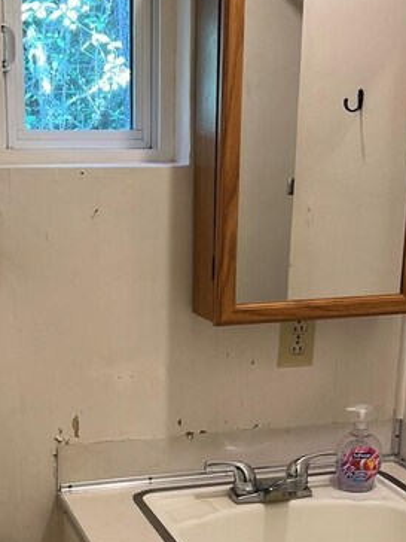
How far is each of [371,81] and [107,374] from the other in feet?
2.27

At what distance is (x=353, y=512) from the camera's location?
5.49ft

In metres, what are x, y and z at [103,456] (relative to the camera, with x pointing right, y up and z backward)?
(-0.18, -0.34, -1.67)

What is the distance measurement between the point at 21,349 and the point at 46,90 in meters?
0.46

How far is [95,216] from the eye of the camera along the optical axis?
5.34 feet

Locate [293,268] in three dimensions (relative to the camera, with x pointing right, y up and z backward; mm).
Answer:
(160, 1, -1671)

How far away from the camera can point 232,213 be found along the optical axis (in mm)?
1579

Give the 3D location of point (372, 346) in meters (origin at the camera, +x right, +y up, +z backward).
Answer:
(0.33, -0.15, -1.83)

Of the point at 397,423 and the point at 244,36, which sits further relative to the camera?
the point at 397,423

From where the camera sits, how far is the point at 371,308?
1.70 metres

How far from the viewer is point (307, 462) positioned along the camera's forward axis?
1.68 metres

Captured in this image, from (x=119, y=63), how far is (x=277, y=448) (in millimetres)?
778

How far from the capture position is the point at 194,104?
1666 mm

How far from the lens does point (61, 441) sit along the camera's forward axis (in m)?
1.65

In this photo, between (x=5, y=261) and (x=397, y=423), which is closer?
(x=5, y=261)

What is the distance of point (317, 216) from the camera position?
169 cm

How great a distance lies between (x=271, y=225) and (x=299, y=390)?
1.14 feet

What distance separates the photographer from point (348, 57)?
1.68m

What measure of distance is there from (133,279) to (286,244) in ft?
0.91

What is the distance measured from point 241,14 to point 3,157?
1.54 feet
